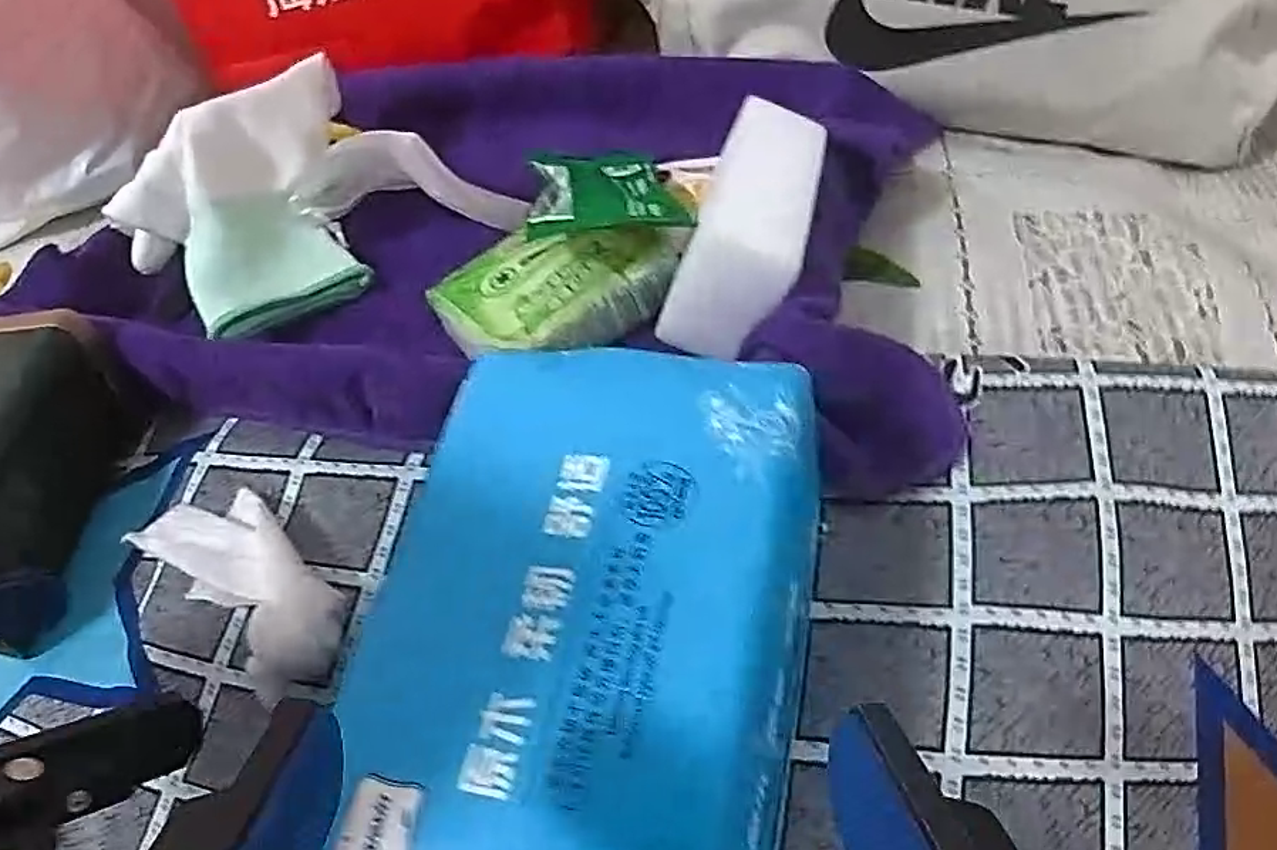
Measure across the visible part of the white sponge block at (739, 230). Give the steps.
True size ≈ 3.4 cm
Endpoints: (698, 217), (807, 254)
Size in the image = √((807 - 698)² + (254 - 217)²) = 115 px
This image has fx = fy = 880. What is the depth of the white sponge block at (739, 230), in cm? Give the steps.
Distance from the camera = focal length × true size / size in the image = 880 × 3.4 / 115 = 26.0 cm
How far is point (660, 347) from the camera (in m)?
0.284
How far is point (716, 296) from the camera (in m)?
0.254
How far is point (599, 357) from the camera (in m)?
0.214
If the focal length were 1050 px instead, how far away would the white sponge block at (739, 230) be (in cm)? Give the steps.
Distance from the camera = focal length × true size / size in the image = 1050 × 3.4 / 115 = 31.0 cm
